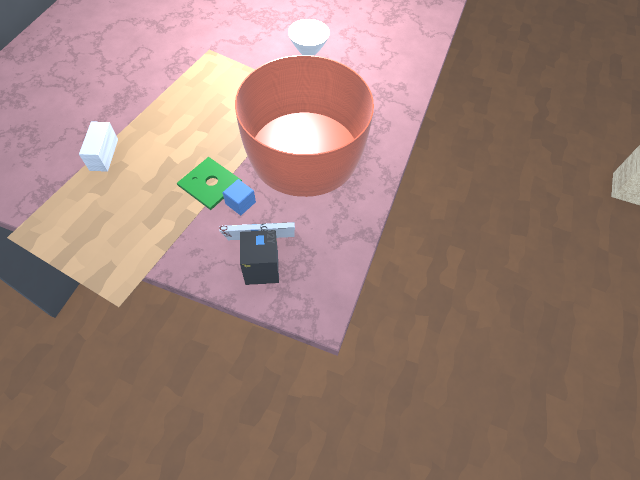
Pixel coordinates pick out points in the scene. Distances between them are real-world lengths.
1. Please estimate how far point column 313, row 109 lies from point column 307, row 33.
9.6 inches
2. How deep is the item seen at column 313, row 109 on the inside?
5.4 inches
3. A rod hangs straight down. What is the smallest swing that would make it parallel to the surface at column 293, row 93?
7°
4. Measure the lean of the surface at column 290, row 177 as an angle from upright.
5°
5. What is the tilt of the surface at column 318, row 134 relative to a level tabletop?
0°
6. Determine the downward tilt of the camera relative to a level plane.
60°
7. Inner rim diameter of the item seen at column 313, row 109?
9.7 inches
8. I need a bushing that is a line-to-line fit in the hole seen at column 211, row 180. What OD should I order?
1.0 inches
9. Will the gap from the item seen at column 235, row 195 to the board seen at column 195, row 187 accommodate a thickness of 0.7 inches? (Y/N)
N
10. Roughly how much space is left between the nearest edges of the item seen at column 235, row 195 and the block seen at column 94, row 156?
9.9 inches
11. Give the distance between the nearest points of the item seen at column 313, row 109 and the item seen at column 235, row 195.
1.4 inches
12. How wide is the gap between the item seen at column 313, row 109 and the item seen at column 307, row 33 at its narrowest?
5.9 inches
